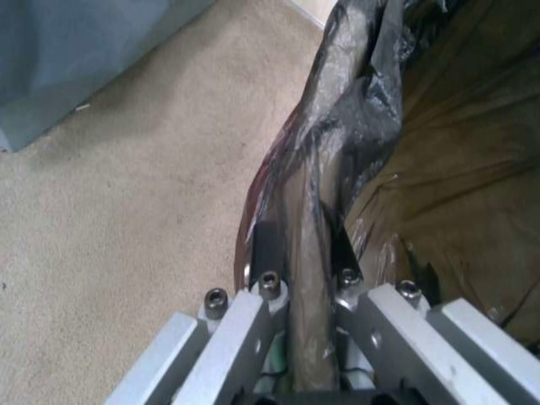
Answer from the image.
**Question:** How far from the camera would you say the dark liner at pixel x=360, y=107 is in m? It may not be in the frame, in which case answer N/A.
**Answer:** Maybe 0.119 m.

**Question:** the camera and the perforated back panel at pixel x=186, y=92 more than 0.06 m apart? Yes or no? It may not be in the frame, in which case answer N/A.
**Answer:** N/A

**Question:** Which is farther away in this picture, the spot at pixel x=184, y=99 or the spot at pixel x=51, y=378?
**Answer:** The spot at pixel x=184, y=99.

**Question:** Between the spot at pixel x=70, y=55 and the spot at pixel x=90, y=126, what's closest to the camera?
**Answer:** The spot at pixel x=70, y=55 is closest.

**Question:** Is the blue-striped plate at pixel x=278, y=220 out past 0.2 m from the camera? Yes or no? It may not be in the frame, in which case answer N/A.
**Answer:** N/A

